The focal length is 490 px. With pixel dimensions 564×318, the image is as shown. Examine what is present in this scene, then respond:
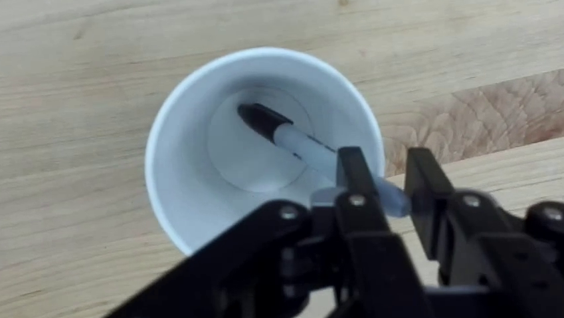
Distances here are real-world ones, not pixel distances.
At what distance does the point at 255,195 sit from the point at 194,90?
11.4 centimetres

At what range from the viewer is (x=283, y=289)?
123mm

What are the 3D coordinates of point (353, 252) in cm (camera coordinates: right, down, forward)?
(1.5, 1.9, 9.9)

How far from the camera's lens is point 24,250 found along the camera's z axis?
0.28m

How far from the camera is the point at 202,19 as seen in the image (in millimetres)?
273

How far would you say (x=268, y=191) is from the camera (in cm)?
28.8

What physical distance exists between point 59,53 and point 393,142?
19.7 cm

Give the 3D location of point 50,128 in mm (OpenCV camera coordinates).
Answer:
(-128, -17, 275)

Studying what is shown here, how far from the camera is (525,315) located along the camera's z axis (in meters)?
0.08

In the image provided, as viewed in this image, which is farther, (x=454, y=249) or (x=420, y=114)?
(x=420, y=114)

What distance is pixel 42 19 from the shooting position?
267mm

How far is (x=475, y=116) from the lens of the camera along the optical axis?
0.965ft

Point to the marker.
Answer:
(301,147)

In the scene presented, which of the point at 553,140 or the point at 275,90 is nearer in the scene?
the point at 275,90

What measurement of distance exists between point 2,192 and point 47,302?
68mm

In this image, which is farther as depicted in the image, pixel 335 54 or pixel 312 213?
pixel 335 54

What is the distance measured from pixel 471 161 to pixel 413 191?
0.506 ft

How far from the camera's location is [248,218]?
11.9 cm
